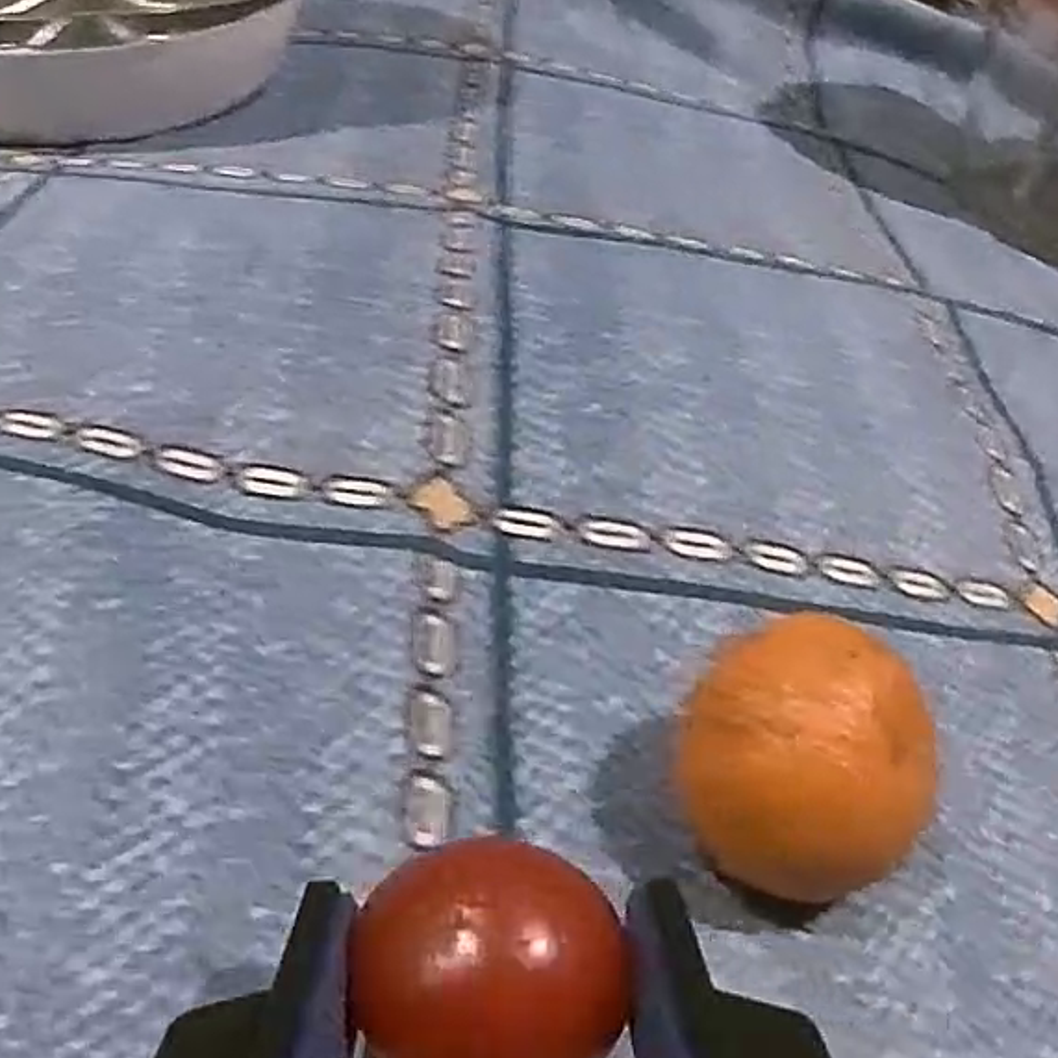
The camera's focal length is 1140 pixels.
With left and right reversed by mistake, which of the small red tomato @ column 486, row 958 or the orange @ column 805, row 732 would be picked as 'the one on the right'?
[A] the orange [B] the small red tomato
[B] the small red tomato
In top-left-origin pixel coordinates, would checking whether the y of the small red tomato @ column 486, row 958 is below the y of the orange @ column 805, row 732 numerically return true?
[A] yes [B] no
[B] no
If the orange @ column 805, row 732 were pushed directly away from the centre of the photo, which way would it move in the image, left or right?
[A] right [B] left
[A] right
Which side of the photo, bottom or top, should a crop start from so that the small red tomato @ column 486, row 958 disappears before the orange @ column 805, row 732?
[A] bottom [B] top
[A] bottom
